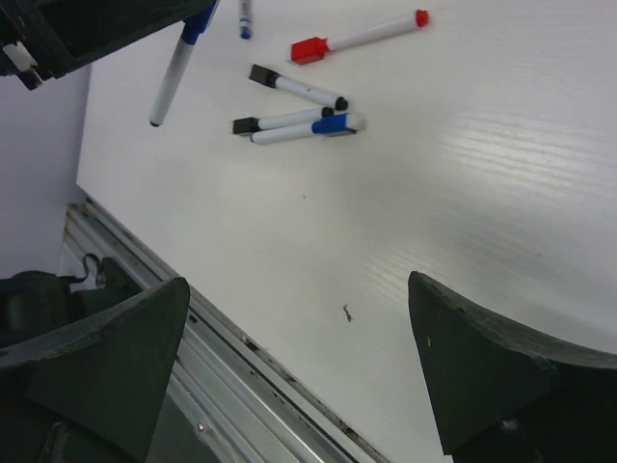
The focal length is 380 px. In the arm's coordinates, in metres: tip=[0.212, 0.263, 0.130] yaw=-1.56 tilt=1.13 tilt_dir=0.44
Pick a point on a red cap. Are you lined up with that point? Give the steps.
Red cap: pixel (309, 50)
Going straight down, the gripper lands at: (420, 276)
Gap right in the image ≈ -0.068 m
Gap up in the image ≈ 0.162 m
Image right, in the arm's axes = (cos(yaw), sin(yaw)) = (cos(-1.56), sin(-1.56)) = (0.011, -1.000)
Image up, in the arm's axes = (-sin(yaw), cos(yaw)) = (1.000, 0.011)
Move = gap right × image right + gap up × image up = -0.068 × (0.011, -1.000) + 0.162 × (1.000, 0.011) = (0.161, 0.070) m
Goal = tip + move = (0.212, 0.263) + (0.161, 0.070) = (0.373, 0.333) m
Length of the move = √(0.161² + 0.070²) = 0.176 m
Lined up (within 0.02 m)? 0.176 ≥ 0.02, so no
